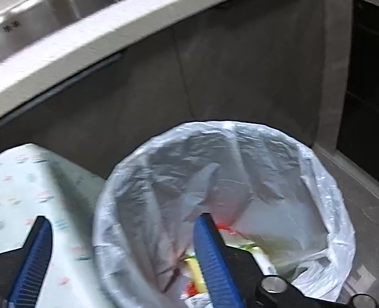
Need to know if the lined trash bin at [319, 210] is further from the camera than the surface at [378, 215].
No.

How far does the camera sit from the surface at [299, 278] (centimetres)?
Around 26.5 centimetres.

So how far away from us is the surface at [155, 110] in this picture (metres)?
Around 0.665 metres.

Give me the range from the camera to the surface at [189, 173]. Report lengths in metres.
Around 0.424 metres.

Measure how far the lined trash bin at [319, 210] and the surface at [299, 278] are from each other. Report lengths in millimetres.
Around 76 millimetres.

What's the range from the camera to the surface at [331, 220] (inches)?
Around 11.4 inches.

